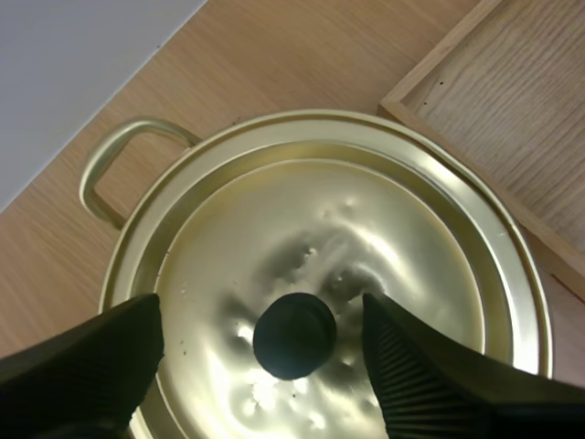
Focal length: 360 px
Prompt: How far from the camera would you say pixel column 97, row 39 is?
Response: 254 millimetres.

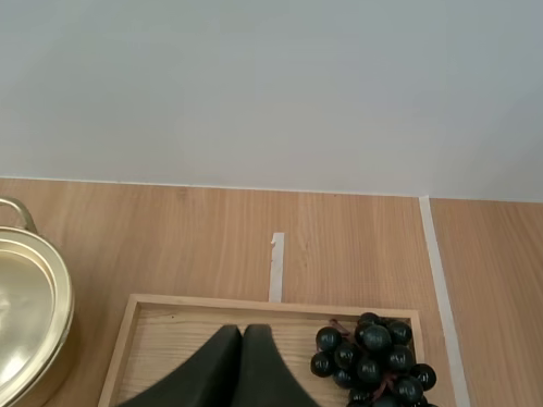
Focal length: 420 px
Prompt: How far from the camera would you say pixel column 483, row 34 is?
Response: 322 millimetres.

